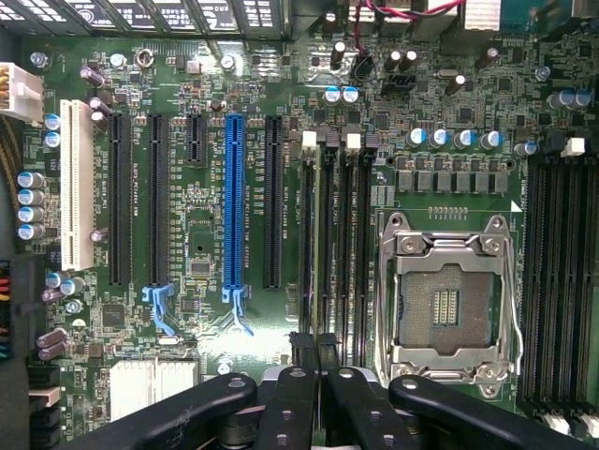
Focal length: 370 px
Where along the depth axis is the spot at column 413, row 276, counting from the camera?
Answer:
20.3 centimetres
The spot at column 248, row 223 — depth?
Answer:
20.4 centimetres
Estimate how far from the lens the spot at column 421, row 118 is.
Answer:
20.3 centimetres
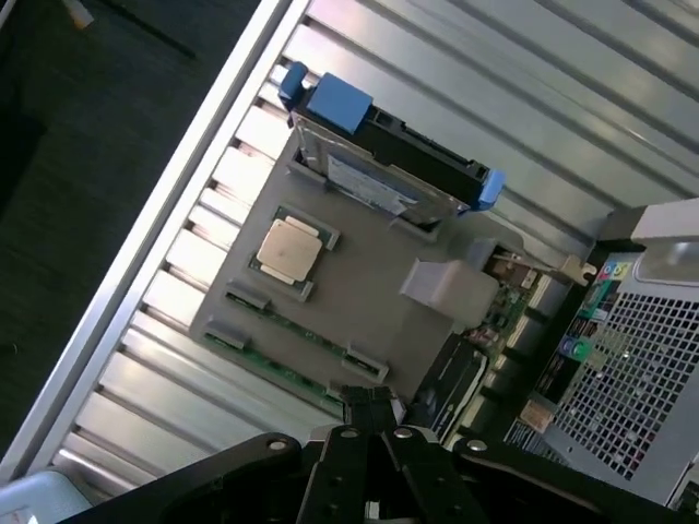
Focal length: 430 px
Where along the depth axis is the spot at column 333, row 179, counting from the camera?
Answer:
31.5 centimetres
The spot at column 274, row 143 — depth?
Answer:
36.4 centimetres
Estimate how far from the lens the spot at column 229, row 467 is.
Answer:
9.0 centimetres
